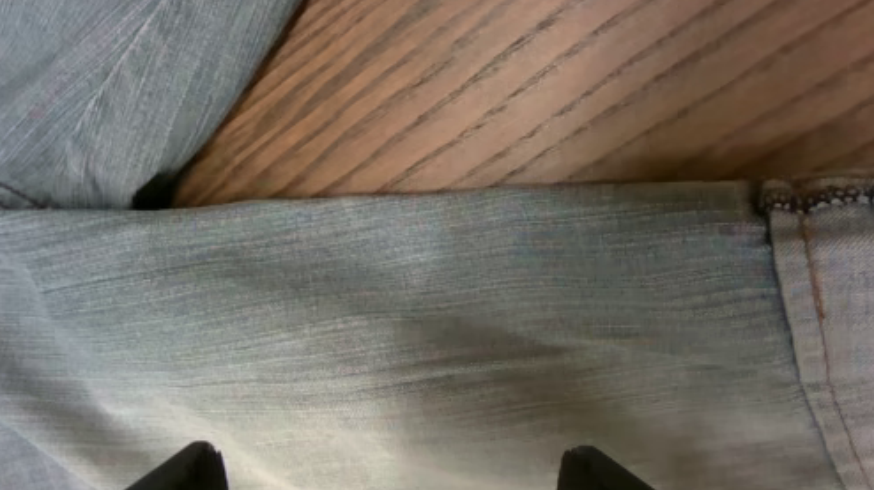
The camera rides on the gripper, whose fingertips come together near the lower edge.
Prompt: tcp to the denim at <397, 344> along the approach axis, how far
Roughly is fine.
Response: about 9 centimetres

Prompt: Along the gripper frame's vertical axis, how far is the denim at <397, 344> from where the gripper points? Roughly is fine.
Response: down 3 centimetres

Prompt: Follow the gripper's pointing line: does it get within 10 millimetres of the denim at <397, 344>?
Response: no

